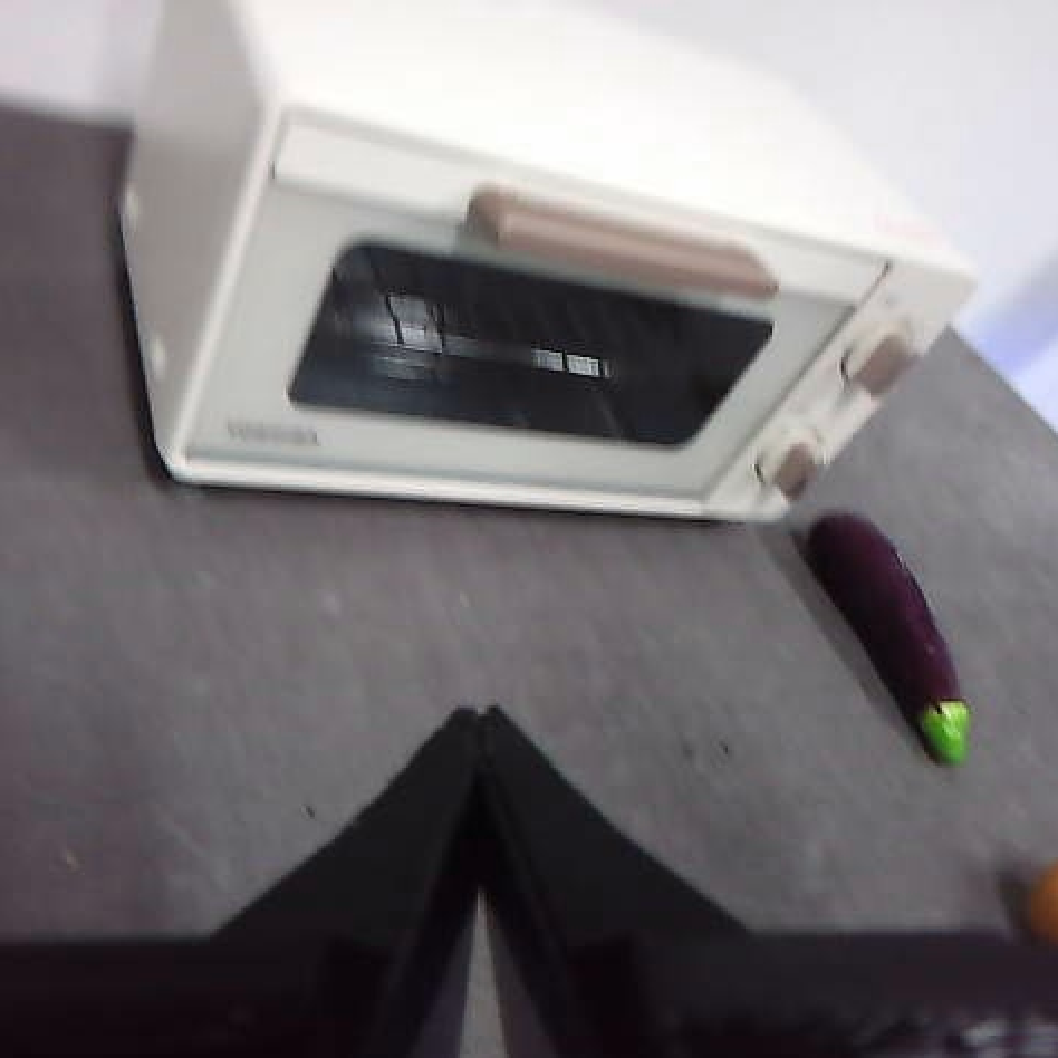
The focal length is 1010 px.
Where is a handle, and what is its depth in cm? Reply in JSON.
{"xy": [521, 224], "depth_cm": 35.7}
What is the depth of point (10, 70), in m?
0.623
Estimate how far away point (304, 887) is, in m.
0.086
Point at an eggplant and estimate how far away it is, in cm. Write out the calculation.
Position in the image: (853, 559)
Edge pixels: (827, 517), (968, 739)
Apparent span = √((968 - 827)² + (739 - 517)²) = 263 px
True span ≈ 15.3 cm
Depth = focal length × true span / apparent span = 1010 × 15.3 / 263 = 58.8 cm
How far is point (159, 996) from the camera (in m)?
0.053
